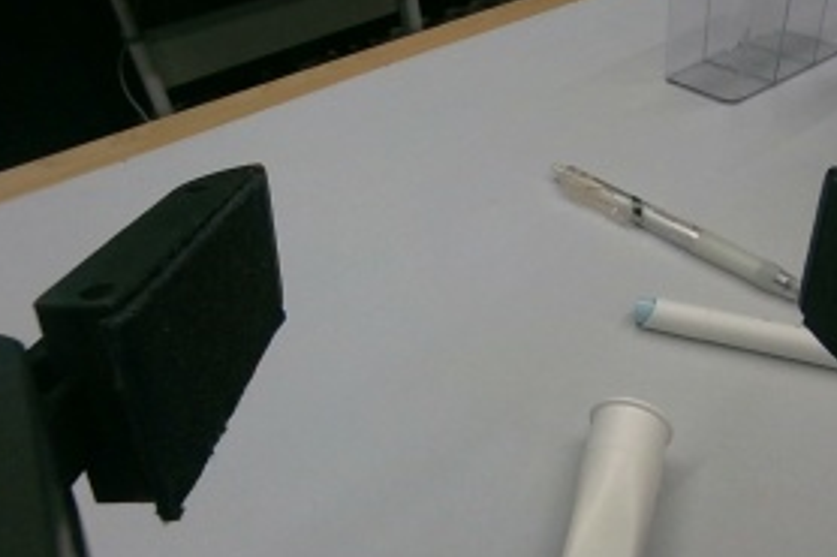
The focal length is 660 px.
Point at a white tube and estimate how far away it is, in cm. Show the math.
Location: (618, 477)
Edges: (575, 491), (651, 507)
Apparent size = sqrt((651 - 575)^2 + (507 - 491)^2) = 78 px
Actual size ≈ 2.2 cm
Distance = focal length * actual size / apparent size = 660 * 2.2 / 78 = 18.6 cm
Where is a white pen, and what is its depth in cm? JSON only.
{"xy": [594, 194], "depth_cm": 33.9}
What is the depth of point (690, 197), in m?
0.338
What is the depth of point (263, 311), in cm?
9.6
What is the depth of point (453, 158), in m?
0.395
